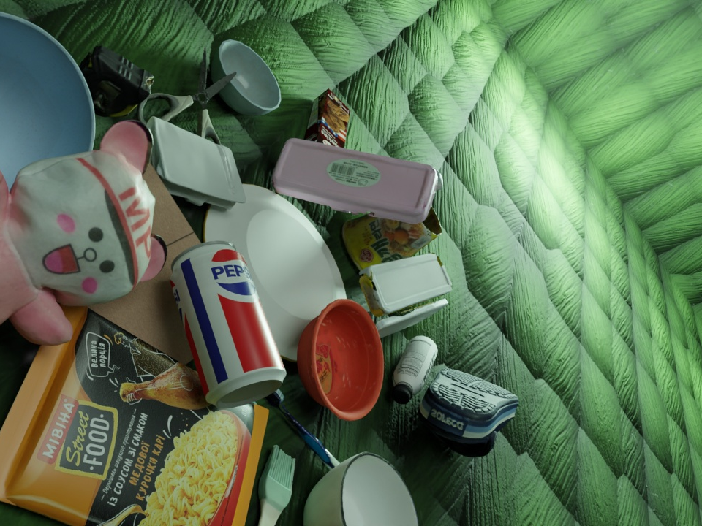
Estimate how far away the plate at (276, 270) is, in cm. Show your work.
Opposite edges: (204, 219), (297, 357)
True size ≈ 19.3 cm
Size in pixels = √((297 - 204)² + (357 - 219)²) = 166 px
Focal length ≈ 670 px
Distance from the camera = focal length × true size / size in pixels = 670 × 19.3 / 166 = 77.9 cm
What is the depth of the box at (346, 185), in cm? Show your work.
Opposite edges: (275, 166), (433, 198)
True size ≈ 20.7 cm
Size in pixels = √((433 - 275)² + (198 - 166)²) = 161 px
Distance from the camera = focal length × true size / size in pixels = 670 × 20.7 / 161 = 86.1 cm
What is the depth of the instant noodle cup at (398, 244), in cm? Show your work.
Opposite edges: (344, 246), (439, 219)
True size ≈ 13.4 cm
Size in pixels = √((439 - 344)² + (246 - 219)²) = 99 px
Distance from the camera = focal length × true size / size in pixels = 670 × 13.4 / 99 = 90.7 cm
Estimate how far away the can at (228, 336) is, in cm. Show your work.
Opposite edges: (195, 245), (252, 402)
True size ≈ 14.5 cm
Size in pixels = √((252 - 195)² + (402 - 245)²) = 167 px
Distance from the camera = focal length × true size / size in pixels = 670 × 14.5 / 167 = 58.2 cm
